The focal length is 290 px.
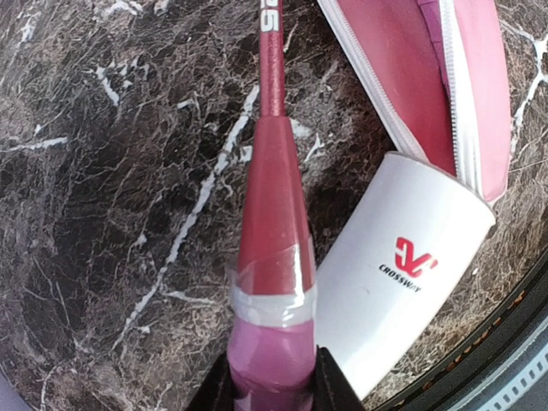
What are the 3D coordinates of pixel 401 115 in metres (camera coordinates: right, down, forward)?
(0.067, -0.045, 0.131)

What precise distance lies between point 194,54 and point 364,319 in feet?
0.588

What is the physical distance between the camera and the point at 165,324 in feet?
0.638

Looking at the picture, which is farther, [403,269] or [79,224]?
[79,224]

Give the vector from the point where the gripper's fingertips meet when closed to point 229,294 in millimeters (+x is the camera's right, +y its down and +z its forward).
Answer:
(-27, 3, 93)

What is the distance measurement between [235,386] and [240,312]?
0.083 ft

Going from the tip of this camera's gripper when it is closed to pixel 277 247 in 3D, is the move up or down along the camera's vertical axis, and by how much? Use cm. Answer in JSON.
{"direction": "up", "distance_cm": 4.4}

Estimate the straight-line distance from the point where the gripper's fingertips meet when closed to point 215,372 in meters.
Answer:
0.025

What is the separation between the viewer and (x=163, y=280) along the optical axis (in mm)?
190

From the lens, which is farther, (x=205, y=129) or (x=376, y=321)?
(x=205, y=129)

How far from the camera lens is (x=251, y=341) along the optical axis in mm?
70

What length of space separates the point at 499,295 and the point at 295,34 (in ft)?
0.758

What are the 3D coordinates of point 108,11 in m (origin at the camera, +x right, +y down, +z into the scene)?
(-0.124, -0.152, 0.172)

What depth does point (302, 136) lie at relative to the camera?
16.8 centimetres

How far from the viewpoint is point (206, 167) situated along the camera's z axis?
17.7 centimetres

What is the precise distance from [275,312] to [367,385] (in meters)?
0.091

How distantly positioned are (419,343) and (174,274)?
0.586 ft

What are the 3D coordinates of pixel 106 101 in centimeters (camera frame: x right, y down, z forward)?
(-11.5, -7.5, 18.0)

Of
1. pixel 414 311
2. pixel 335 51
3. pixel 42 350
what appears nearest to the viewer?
pixel 414 311

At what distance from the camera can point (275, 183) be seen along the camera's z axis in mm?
71

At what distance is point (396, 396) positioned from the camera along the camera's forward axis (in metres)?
0.181

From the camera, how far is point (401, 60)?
129 millimetres

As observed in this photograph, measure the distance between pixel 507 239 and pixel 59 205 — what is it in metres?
0.338

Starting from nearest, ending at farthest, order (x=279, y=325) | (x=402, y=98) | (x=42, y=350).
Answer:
(x=279, y=325), (x=402, y=98), (x=42, y=350)

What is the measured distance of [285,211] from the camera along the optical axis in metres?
0.070

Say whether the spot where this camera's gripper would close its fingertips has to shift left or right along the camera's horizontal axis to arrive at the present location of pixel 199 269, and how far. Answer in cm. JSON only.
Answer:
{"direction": "left", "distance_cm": 4.6}

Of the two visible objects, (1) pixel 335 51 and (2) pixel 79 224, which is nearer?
(1) pixel 335 51
